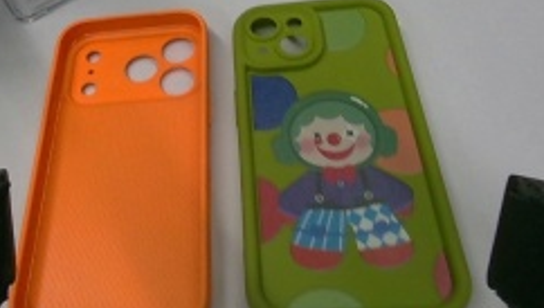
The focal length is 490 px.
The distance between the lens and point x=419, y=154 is 19.8 cm.
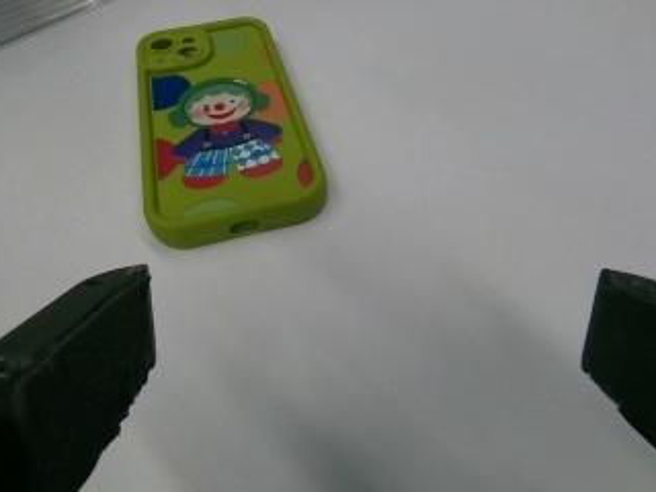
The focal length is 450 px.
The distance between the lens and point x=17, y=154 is 21.7 cm.
